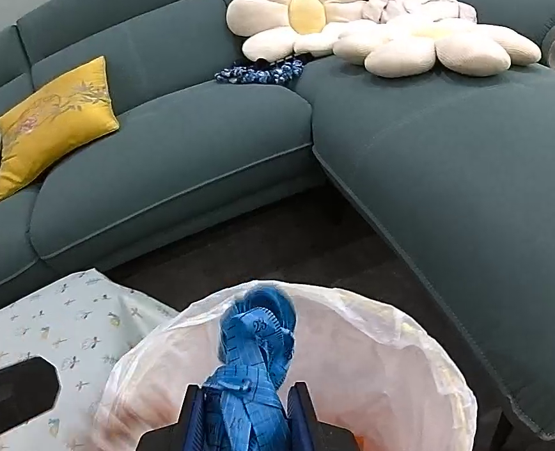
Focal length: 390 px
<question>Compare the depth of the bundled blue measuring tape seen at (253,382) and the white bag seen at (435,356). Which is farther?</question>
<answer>the white bag</answer>
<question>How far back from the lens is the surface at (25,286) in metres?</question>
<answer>0.807 metres</answer>
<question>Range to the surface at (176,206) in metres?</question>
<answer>0.846 metres</answer>
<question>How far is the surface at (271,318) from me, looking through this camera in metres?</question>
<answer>0.124 metres</answer>
